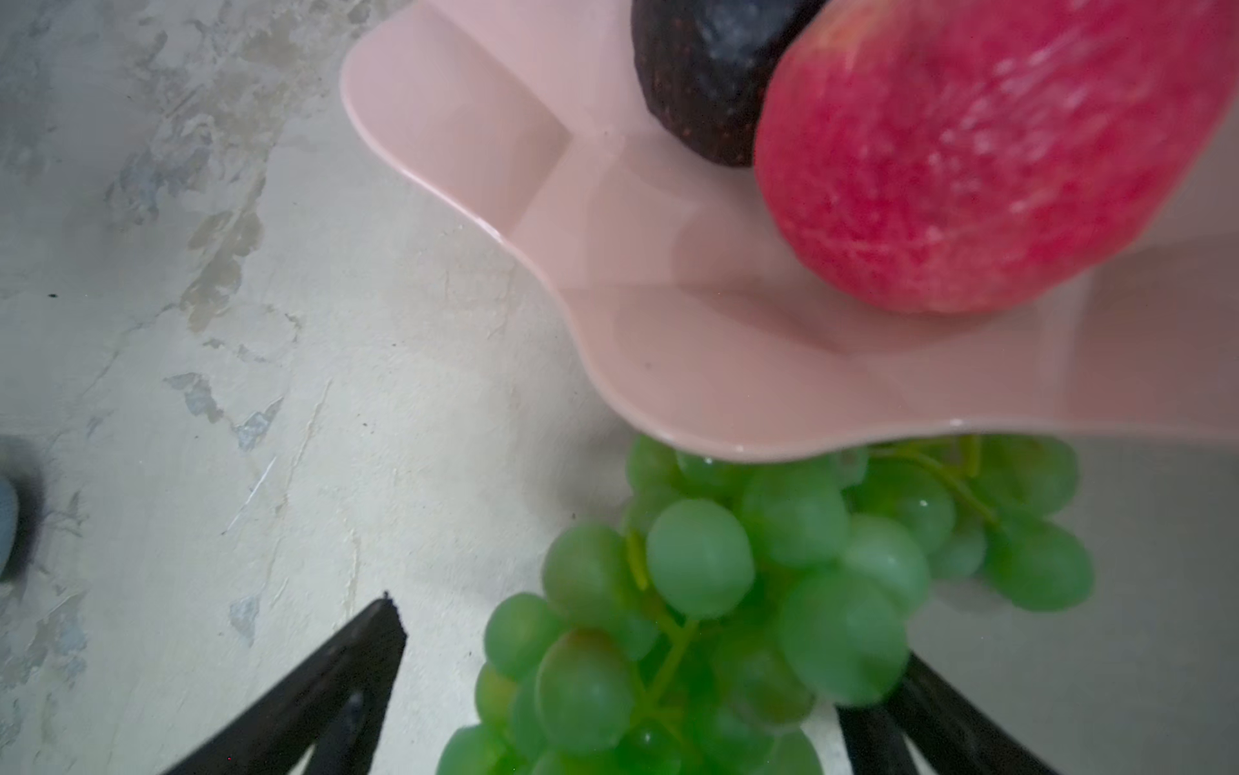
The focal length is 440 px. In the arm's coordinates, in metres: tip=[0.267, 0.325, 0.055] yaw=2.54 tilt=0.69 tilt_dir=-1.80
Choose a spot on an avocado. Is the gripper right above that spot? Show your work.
Avocado: pixel (707, 46)
Spot straight below the gripper: (647, 583)
Error right in the image ~ 0.027 m
Error up in the image ~ 0.116 m
Image right, in the arm's axes = (cos(yaw), sin(yaw)) = (cos(2.54), sin(2.54)) = (-0.824, 0.566)
Image up, in the arm's axes = (-sin(yaw), cos(yaw)) = (-0.566, -0.824)
Move = error right * image right + error up * image up = 0.027 * (-0.824, 0.566) + 0.116 * (-0.566, -0.824) = (-0.088, -0.080) m
Goal = tip + move = (0.267, 0.325) + (-0.088, -0.080) = (0.179, 0.245) m
Distance to move = sqrt((-0.088)**2 + (-0.080)**2) = 0.119 m
Lined up (within 0.02 m)? 0.119 >= 0.02, so no
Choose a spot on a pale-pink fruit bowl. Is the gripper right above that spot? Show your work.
Pale-pink fruit bowl: pixel (733, 356)
Spot straight below the gripper: (647, 583)
Error right in the image ~ 0.029 m
Error up in the image ~ 0.051 m
Image right, in the arm's axes = (cos(yaw), sin(yaw)) = (cos(2.54), sin(2.54)) = (-0.824, 0.566)
Image up, in the arm's axes = (-sin(yaw), cos(yaw)) = (-0.566, -0.824)
Move = error right * image right + error up * image up = 0.029 * (-0.824, 0.566) + 0.051 * (-0.566, -0.824) = (-0.053, -0.026) m
Goal = tip + move = (0.267, 0.325) + (-0.053, -0.026) = (0.214, 0.299) m
Distance to move = sqrt((-0.053)**2 + (-0.026)**2) = 0.059 m
Lined up (within 0.02 m)? 0.059 >= 0.02, so no
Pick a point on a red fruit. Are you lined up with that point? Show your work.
Red fruit: pixel (978, 138)
Spot straight below the gripper: (647, 583)
Error right in the image ~ 0.058 m
Error up in the image ~ 0.069 m
Image right, in the arm's axes = (cos(yaw), sin(yaw)) = (cos(2.54), sin(2.54)) = (-0.824, 0.566)
Image up, in the arm's axes = (-sin(yaw), cos(yaw)) = (-0.566, -0.824)
Move = error right * image right + error up * image up = 0.058 * (-0.824, 0.566) + 0.069 * (-0.566, -0.824) = (-0.087, -0.024) m
Goal = tip + move = (0.267, 0.325) + (-0.087, -0.024) = (0.180, 0.301) m
Distance to move = sqrt((-0.087)**2 + (-0.024)**2) = 0.090 m
Lined up (within 0.02 m)? 0.090 >= 0.02, so no
